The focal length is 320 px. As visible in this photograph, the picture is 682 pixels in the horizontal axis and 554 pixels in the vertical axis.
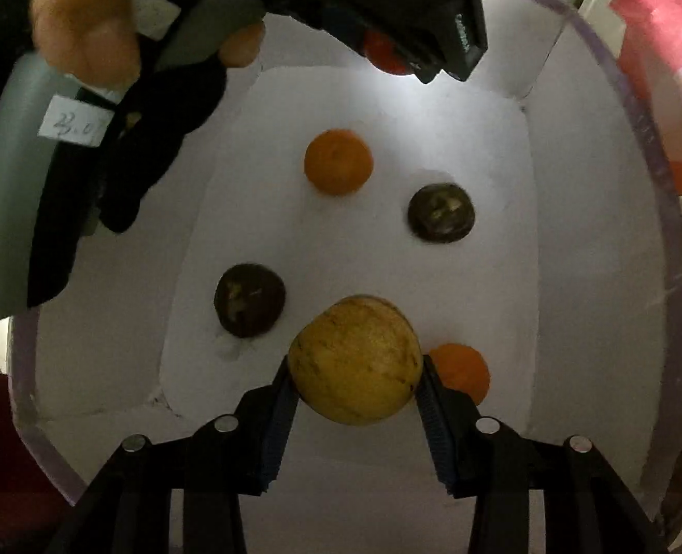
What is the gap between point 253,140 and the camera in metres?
0.23

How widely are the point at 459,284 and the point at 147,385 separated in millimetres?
227

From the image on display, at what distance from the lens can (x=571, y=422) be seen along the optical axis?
0.13 metres

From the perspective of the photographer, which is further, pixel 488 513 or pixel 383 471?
pixel 383 471

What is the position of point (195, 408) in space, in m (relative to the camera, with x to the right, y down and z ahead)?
(-0.102, 0.089, 0.192)

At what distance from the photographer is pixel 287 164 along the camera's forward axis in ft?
0.73

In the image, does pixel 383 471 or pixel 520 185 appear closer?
pixel 383 471

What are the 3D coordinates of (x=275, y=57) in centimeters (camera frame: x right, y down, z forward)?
(-6.0, -19.4, 23.1)

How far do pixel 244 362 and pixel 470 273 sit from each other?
15.5 cm

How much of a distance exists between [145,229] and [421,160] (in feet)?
0.63

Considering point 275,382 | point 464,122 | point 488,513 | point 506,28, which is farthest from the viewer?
point 464,122

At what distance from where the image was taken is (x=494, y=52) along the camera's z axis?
0.18 metres

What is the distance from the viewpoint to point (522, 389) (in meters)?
0.18

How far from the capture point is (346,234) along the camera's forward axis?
0.20 meters

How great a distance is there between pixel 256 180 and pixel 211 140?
51 mm

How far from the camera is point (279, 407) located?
9.1cm

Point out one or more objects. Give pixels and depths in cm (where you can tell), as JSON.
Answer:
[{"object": "handwritten tag", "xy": [74, 127]}, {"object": "white box", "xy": [589, 253]}, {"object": "yellow fruit", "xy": [356, 359], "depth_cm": 9.3}]

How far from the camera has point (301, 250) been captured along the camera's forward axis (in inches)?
8.08
